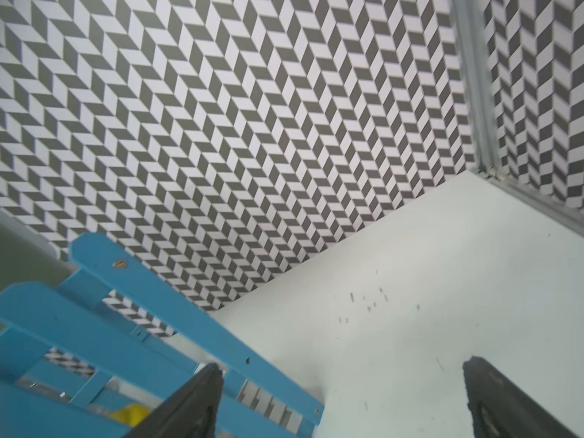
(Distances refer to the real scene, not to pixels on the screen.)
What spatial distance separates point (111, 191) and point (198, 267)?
0.208 metres

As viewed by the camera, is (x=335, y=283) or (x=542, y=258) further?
(x=335, y=283)

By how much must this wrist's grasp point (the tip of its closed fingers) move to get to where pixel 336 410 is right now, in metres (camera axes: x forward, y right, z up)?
(0.195, 0.036, -0.163)

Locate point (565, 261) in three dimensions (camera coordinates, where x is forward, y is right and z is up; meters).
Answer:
(0.253, 0.332, -0.047)

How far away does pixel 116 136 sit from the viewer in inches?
17.91

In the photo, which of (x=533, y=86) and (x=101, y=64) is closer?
(x=533, y=86)

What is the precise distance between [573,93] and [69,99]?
70.0 centimetres

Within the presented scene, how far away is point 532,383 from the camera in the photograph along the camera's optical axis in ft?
0.651

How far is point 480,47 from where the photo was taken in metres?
0.365

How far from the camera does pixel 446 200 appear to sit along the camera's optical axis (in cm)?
43.4

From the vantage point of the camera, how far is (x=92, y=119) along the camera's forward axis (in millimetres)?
443

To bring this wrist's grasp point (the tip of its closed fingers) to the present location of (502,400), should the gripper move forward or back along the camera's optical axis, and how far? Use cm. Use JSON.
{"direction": "back", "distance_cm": 3.1}

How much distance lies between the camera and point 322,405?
28.1cm

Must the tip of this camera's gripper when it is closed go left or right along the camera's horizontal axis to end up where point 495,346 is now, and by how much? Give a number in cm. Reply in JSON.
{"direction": "right", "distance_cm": 20.4}

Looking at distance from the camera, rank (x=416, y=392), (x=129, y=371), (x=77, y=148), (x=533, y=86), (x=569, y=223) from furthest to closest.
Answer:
(x=77, y=148), (x=533, y=86), (x=569, y=223), (x=416, y=392), (x=129, y=371)

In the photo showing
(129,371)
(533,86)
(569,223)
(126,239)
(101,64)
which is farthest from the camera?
(126,239)

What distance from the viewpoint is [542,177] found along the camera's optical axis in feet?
1.169

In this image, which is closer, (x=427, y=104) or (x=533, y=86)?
(x=533, y=86)

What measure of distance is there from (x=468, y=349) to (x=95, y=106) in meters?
0.612

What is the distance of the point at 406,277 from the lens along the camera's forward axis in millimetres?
362

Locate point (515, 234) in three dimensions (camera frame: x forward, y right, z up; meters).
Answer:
(0.313, 0.323, -0.020)

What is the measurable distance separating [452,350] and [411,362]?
0.049m

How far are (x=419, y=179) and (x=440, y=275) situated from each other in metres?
0.227

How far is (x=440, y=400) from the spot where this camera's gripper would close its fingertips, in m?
0.233

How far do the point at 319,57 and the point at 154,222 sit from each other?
1.380ft

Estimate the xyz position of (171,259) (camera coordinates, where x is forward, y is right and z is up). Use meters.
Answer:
(0.569, -0.255, -0.084)

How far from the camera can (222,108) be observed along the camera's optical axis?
1.425 feet
